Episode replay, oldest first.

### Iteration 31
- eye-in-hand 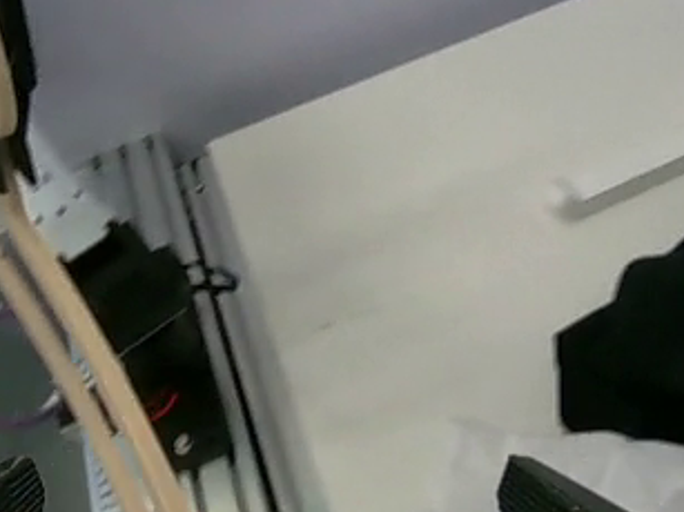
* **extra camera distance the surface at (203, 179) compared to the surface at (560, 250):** 180 mm.
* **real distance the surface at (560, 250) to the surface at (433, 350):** 131 mm.
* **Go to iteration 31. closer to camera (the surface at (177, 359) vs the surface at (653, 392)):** The surface at (653, 392).
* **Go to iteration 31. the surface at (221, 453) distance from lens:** 640 mm.

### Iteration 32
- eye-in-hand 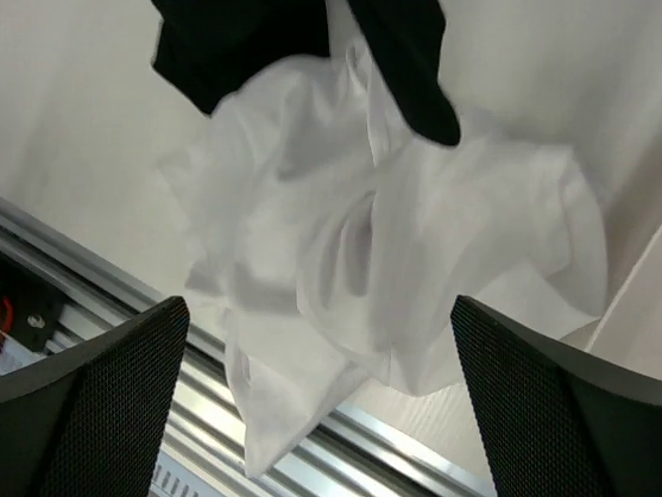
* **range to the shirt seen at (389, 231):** 297 mm.
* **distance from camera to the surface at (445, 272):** 308 mm.
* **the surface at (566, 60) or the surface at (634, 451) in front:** The surface at (634, 451).

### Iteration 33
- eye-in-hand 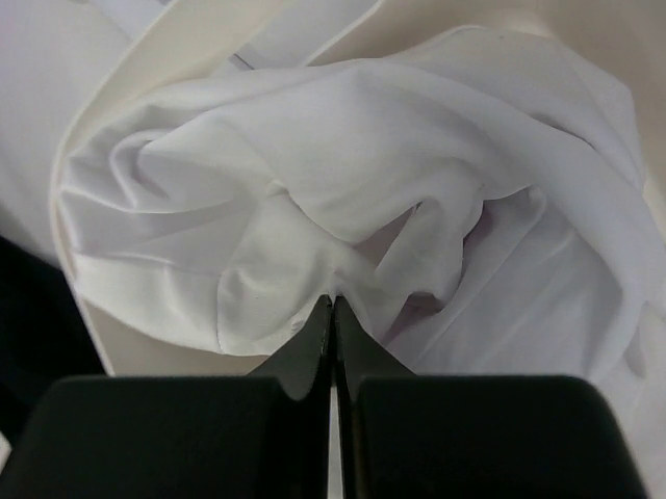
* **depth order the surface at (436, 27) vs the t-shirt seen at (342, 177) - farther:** The surface at (436, 27).
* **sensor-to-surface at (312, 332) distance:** 109 mm.
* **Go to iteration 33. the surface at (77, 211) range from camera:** 138 mm.
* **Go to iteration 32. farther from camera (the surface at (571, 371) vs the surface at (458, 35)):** The surface at (458, 35).
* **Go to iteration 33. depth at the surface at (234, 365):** 171 mm.
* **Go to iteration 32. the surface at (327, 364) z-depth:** 335 mm.
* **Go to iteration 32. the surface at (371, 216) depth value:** 308 mm.
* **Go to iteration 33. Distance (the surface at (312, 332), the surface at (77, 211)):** 94 mm.
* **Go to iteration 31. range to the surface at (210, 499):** 623 mm.
